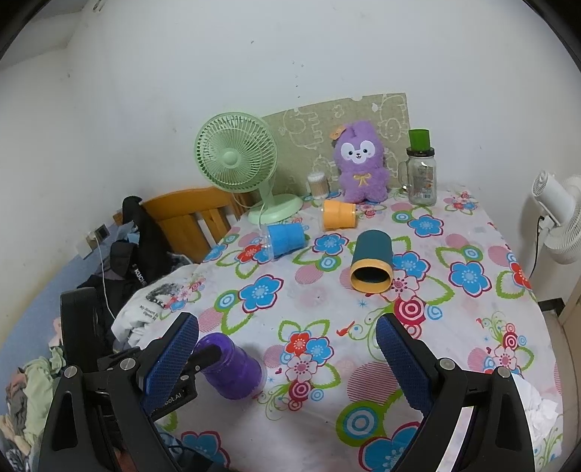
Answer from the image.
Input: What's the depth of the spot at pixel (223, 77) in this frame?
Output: about 60.0 cm
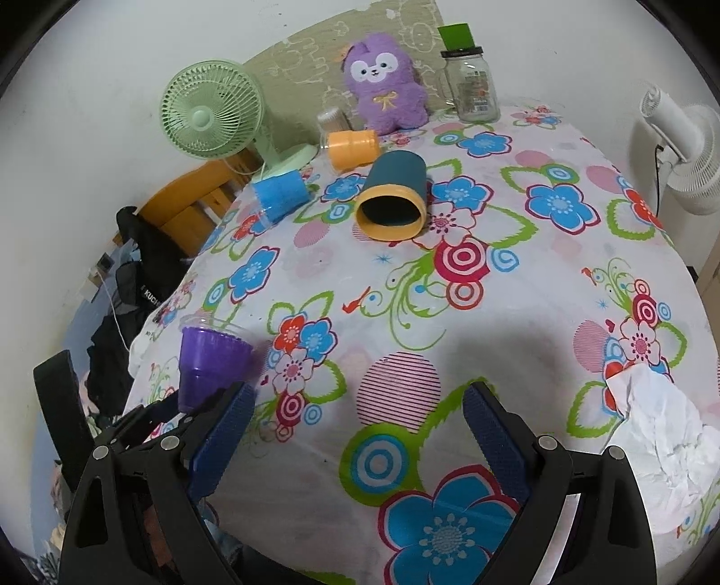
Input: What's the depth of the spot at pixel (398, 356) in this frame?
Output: about 19.5 cm
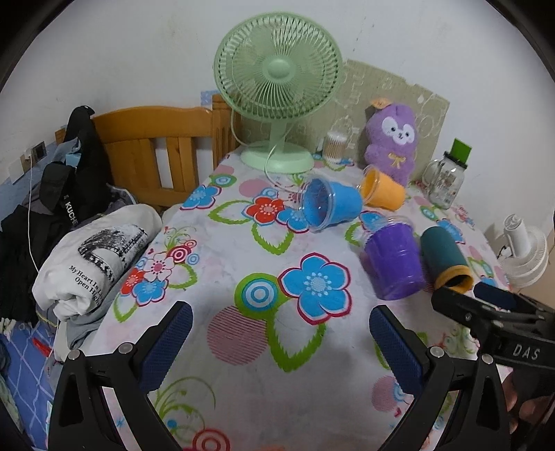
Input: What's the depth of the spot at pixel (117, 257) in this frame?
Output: about 33.5 cm
